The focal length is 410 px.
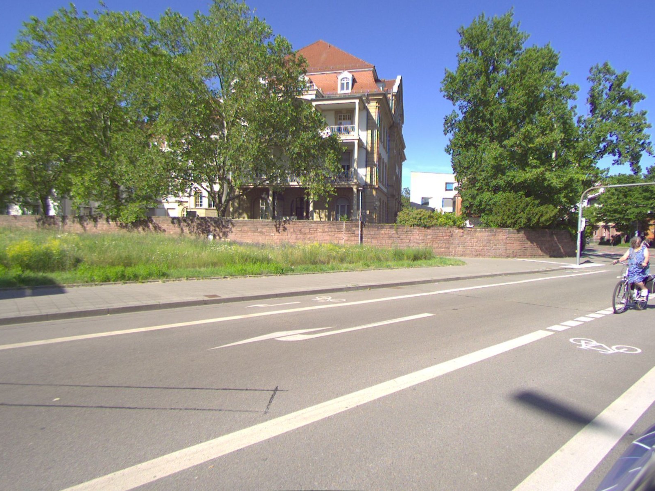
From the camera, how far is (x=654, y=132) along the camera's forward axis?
94.5 feet

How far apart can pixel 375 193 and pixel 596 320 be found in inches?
1370

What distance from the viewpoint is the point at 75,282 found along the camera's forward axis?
1015cm

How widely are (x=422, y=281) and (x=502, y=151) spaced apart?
73.2 ft

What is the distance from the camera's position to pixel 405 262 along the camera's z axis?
19.3 m

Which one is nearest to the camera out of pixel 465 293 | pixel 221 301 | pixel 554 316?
pixel 554 316

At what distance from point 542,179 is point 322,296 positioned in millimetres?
26813

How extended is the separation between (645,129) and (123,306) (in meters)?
35.6

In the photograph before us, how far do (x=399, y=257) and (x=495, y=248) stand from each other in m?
13.9

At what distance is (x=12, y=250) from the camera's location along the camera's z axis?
34.4ft

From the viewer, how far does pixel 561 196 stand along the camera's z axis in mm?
31600

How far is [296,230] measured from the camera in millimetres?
30816

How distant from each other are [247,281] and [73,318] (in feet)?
17.2

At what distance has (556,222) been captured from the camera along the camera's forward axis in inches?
1430

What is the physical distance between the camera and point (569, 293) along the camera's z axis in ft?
39.7

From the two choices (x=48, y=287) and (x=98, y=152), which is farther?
(x=98, y=152)

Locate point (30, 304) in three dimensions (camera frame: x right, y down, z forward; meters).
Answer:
(-5.82, 1.11, 7.87)

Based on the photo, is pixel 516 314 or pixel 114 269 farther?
pixel 114 269

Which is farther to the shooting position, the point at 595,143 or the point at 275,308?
the point at 595,143

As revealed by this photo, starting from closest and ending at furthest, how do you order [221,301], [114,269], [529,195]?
[221,301]
[114,269]
[529,195]

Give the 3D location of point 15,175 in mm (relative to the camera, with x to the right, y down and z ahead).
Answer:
(-31336, -6744, 40142)

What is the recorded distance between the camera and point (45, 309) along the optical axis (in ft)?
24.6

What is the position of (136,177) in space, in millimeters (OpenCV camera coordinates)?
(-13104, -4495, 27674)
